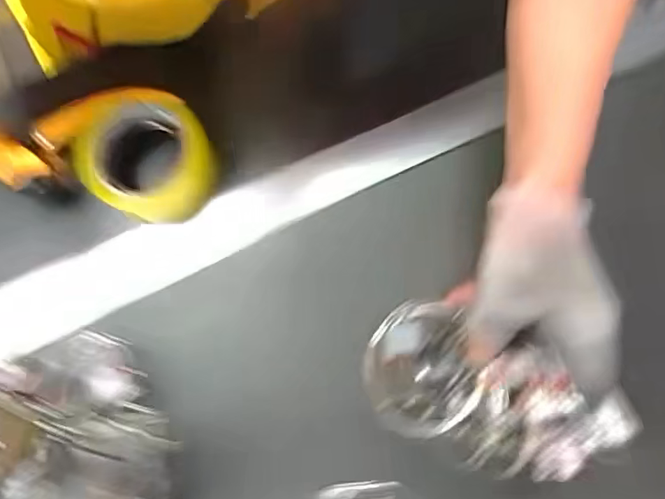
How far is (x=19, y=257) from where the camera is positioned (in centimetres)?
80.2

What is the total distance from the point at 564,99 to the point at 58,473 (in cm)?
43.6

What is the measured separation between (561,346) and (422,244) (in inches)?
8.30

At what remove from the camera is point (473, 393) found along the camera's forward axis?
32.2cm

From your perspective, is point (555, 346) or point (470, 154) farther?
point (470, 154)

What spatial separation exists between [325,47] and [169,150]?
0.208m

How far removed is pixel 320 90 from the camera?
0.538 metres

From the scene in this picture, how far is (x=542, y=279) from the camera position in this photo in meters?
0.286

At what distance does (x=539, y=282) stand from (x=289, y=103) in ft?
1.141

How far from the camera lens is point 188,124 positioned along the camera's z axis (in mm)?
422

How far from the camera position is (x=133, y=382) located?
427 millimetres

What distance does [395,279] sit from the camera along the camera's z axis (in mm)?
527

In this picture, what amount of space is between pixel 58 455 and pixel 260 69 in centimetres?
40.2

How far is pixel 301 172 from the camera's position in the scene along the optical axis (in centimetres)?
51.5

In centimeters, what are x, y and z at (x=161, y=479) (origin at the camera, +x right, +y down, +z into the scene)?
(-13.9, 18.3, 41.7)

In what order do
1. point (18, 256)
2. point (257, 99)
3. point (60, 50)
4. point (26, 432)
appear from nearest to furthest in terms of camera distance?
1. point (26, 432)
2. point (60, 50)
3. point (257, 99)
4. point (18, 256)

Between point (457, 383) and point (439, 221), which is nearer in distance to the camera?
point (457, 383)

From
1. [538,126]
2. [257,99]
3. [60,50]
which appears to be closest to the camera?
[538,126]

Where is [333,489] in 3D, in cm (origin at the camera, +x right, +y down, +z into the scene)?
(-0.2, 20.2, 45.5)

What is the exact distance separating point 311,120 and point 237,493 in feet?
1.248

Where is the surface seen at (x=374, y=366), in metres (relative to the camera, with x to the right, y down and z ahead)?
(0.027, 0.078, 0.362)

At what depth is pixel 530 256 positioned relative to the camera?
288 millimetres

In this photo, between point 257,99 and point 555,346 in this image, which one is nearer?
point 555,346
